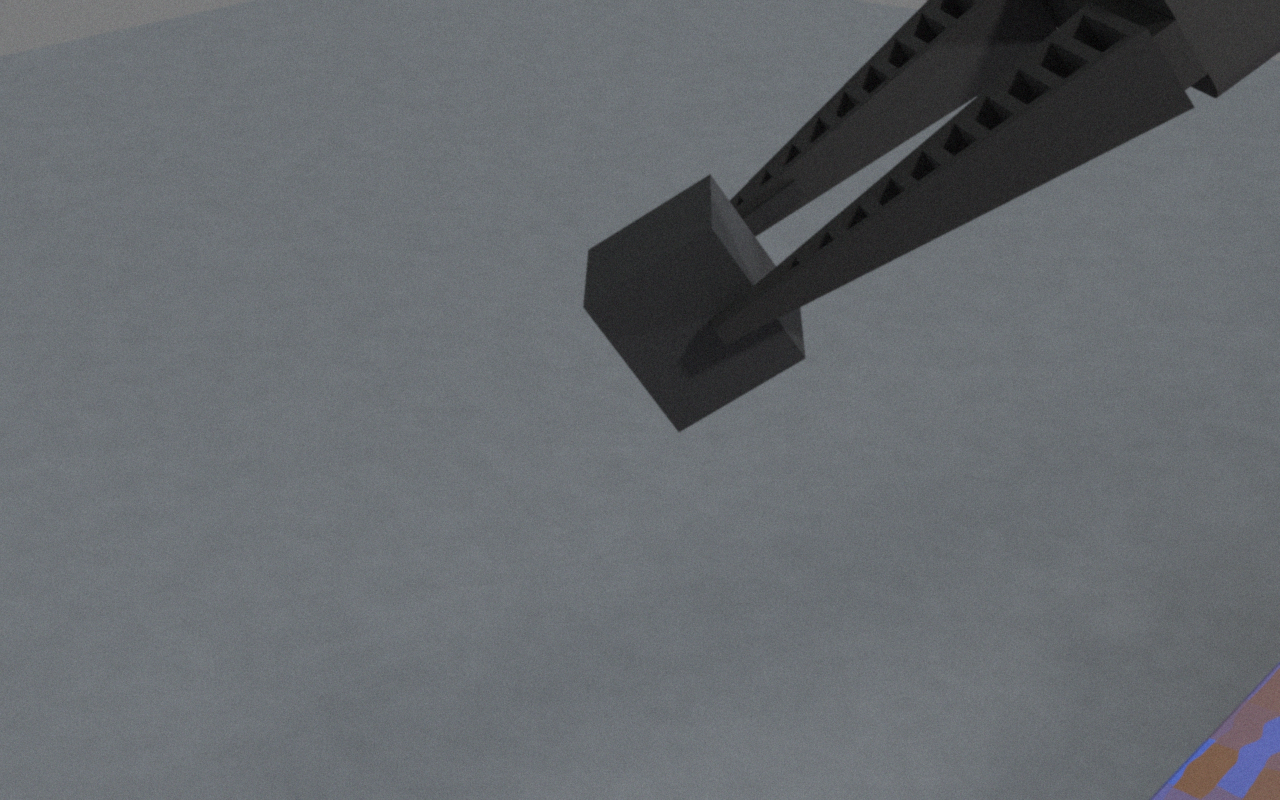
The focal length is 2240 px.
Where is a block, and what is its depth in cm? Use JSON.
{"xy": [677, 298], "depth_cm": 43.4}
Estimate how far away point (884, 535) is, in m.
3.01
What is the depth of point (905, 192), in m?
0.42
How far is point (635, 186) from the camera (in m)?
4.59
